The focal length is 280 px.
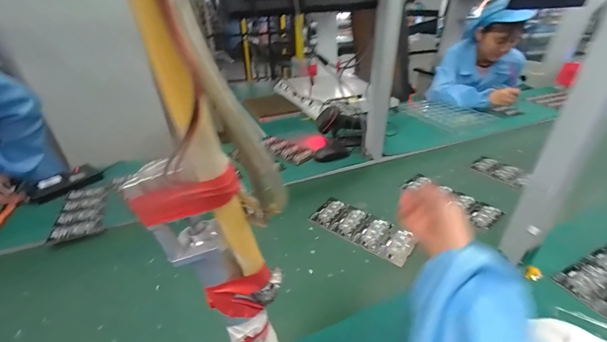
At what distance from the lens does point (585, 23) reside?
5.072 feet

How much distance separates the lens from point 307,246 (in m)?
0.572

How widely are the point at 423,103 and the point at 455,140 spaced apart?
1.119ft

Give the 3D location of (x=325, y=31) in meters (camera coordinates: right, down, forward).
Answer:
(0.133, -0.826, 1.632)

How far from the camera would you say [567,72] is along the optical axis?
1594 mm

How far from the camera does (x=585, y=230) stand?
58.2 centimetres

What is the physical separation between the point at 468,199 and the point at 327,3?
0.528 m

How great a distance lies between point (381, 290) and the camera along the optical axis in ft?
1.552

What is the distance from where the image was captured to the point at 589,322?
0.410 metres

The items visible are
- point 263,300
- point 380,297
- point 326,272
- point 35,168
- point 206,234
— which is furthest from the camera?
point 35,168

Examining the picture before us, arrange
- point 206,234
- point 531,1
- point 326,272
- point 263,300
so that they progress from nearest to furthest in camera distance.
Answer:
point 206,234 < point 263,300 < point 326,272 < point 531,1

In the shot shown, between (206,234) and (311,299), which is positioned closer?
(206,234)

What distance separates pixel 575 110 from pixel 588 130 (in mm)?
138

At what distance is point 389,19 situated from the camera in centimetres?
66.4

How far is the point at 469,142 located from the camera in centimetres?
99.2

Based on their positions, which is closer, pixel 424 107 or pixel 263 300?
pixel 263 300

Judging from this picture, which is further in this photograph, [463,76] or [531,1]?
[463,76]

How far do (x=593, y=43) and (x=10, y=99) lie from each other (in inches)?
99.81

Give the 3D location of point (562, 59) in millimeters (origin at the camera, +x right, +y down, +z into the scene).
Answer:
(1513, -647, 1606)

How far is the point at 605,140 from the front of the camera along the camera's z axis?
1.517 m

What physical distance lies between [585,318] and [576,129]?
1.692 meters

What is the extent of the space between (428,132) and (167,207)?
1103 millimetres

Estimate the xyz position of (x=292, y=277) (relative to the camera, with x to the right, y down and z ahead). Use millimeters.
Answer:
(-19, 194, 504)
